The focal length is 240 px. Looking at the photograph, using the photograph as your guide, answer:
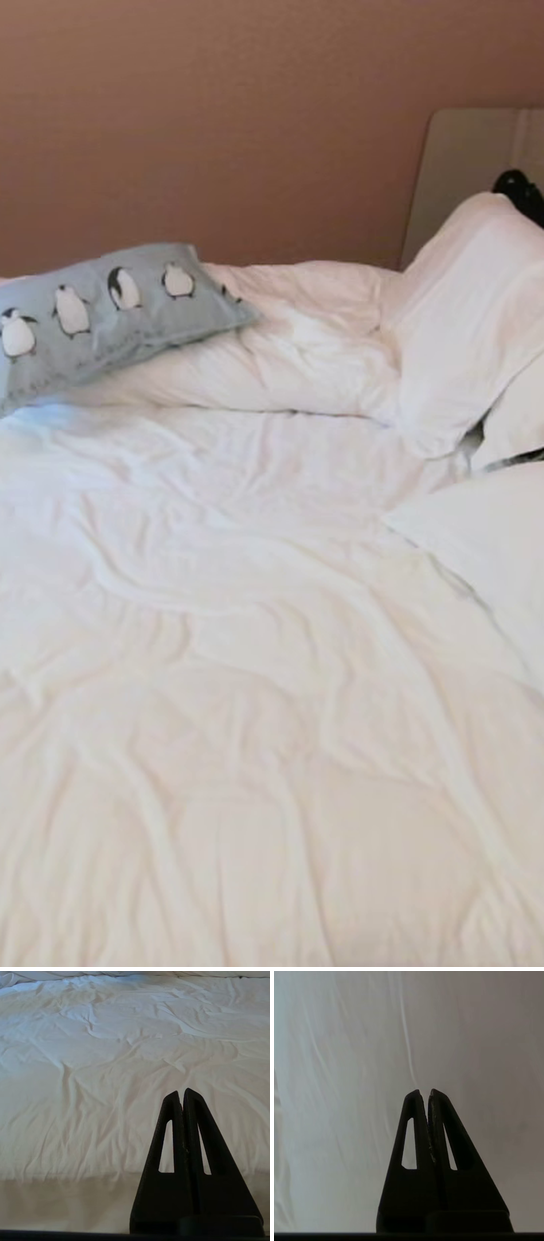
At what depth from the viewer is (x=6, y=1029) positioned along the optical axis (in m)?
0.834

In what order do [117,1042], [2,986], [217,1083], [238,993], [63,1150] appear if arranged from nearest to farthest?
1. [63,1150]
2. [217,1083]
3. [117,1042]
4. [238,993]
5. [2,986]

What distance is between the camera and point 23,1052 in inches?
28.06

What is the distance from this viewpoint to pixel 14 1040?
0.769m

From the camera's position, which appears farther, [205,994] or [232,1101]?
[205,994]

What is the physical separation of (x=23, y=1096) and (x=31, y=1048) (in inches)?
8.75

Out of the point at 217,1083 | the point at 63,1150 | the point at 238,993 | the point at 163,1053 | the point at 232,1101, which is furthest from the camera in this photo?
the point at 238,993

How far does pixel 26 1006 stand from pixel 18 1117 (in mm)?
635

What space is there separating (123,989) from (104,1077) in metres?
0.638

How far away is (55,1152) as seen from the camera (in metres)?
0.465

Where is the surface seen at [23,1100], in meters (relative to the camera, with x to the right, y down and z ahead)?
(-0.242, -0.011, 0.555)

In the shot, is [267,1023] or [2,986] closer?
[267,1023]

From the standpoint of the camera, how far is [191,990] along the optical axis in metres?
1.016

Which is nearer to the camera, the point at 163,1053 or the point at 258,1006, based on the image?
the point at 163,1053

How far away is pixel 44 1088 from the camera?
582mm

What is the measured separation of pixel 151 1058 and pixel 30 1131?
343 millimetres

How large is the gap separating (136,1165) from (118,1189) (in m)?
0.060

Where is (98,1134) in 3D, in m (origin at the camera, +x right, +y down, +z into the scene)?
(-0.070, 0.054, 0.474)

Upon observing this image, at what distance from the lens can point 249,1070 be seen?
1.884 ft

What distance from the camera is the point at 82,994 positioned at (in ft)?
3.415

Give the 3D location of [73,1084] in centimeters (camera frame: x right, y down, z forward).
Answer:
(-14.2, -5.1, 58.5)

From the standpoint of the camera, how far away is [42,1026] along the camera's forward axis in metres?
0.836

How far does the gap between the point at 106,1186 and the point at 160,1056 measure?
36.7 cm
